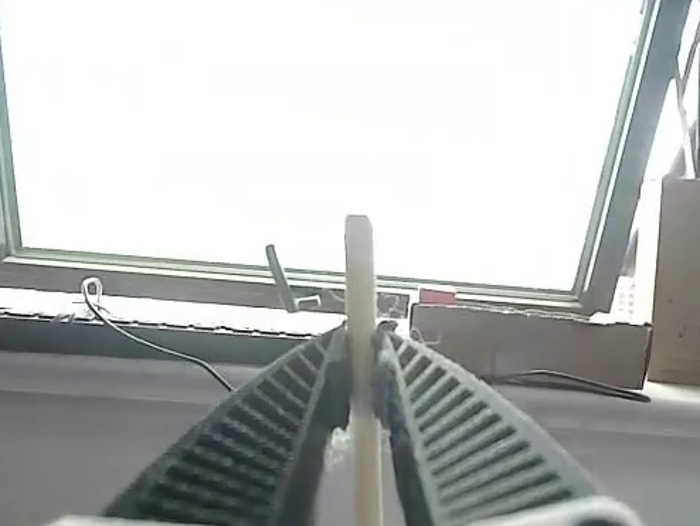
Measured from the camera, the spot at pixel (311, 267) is 888 millimetres away.
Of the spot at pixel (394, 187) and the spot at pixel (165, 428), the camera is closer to the spot at pixel (165, 428).
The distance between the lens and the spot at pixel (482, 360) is 485 millimetres.
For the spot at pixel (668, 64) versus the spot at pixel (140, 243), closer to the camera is the spot at pixel (668, 64).
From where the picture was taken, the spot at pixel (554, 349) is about 481 millimetres away.
